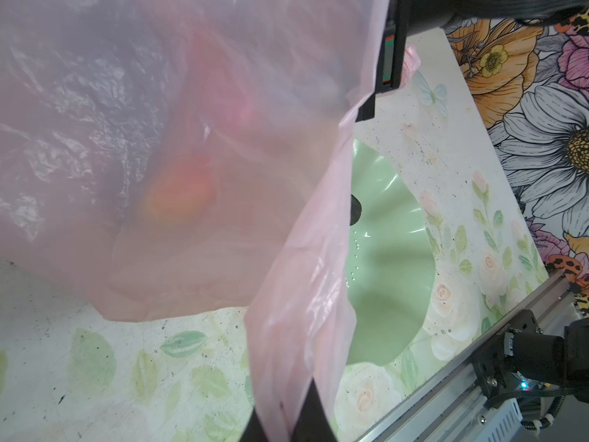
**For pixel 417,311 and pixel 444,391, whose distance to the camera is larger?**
Of pixel 417,311 and pixel 444,391, the one with the larger depth is pixel 444,391.

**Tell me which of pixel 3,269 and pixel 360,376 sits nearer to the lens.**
Comparing pixel 3,269 with pixel 360,376, the nearer to the camera is pixel 3,269.

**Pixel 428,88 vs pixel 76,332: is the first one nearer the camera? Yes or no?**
no

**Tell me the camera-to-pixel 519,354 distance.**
Seen from the camera, pixel 519,354 lies at a depth of 39.3 cm.

